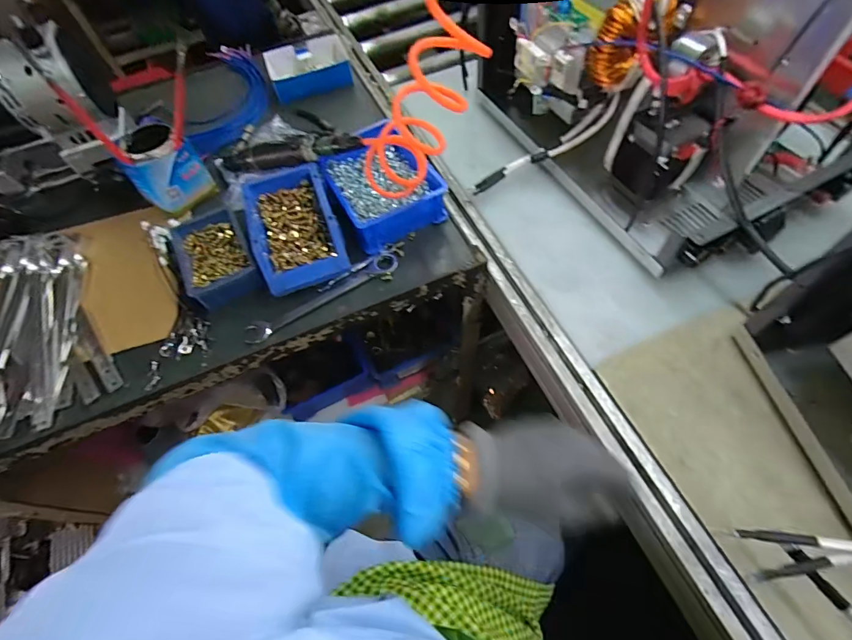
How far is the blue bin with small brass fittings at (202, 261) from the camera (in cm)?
60.0
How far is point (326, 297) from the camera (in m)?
0.574
